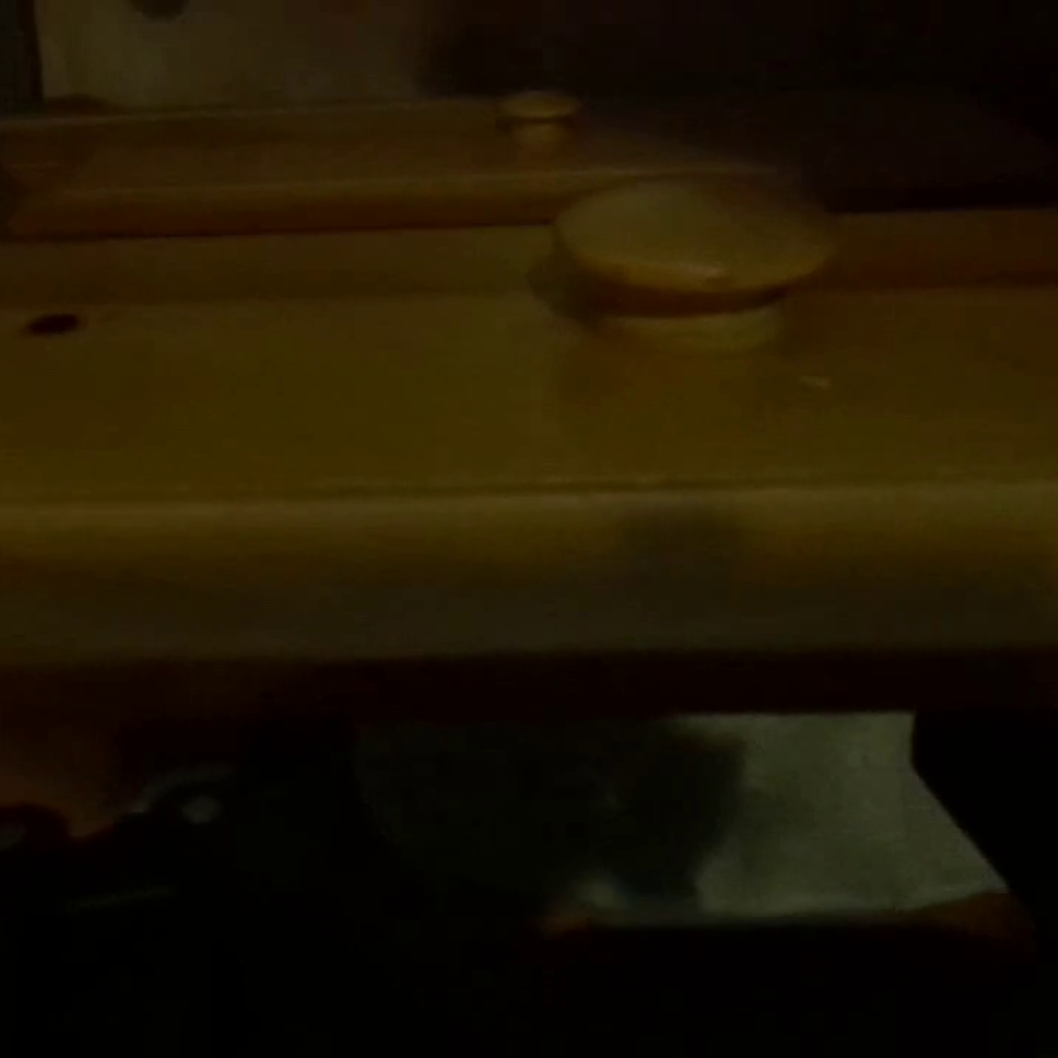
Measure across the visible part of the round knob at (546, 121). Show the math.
Actual size ≈ 3.8 cm
Edges: (501, 121), (573, 121)
Size in pixels = 573 - 501 = 72 px
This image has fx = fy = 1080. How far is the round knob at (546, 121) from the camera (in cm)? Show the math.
Depth = focal length * actual size / size in pixels = 1080 * 3.8 / 72 = 57.0 cm
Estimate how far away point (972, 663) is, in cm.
11.6
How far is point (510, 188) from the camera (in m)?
0.514
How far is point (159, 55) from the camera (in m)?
0.768
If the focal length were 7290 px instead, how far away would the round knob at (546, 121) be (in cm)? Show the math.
Depth = focal length * actual size / size in pixels = 7290 * 3.8 / 72 = 384.8 cm
